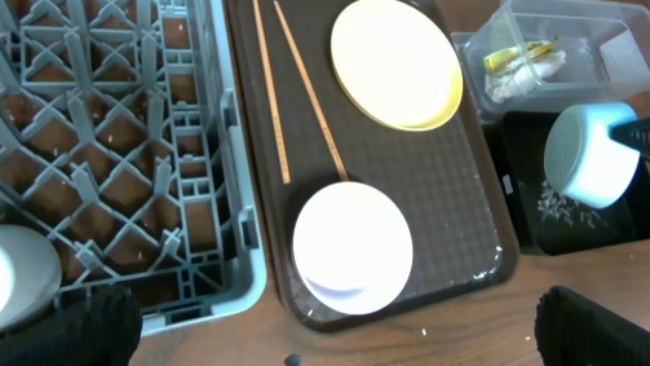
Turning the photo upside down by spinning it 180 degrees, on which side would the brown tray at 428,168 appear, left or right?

left

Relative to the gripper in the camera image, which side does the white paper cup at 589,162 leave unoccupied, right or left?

left

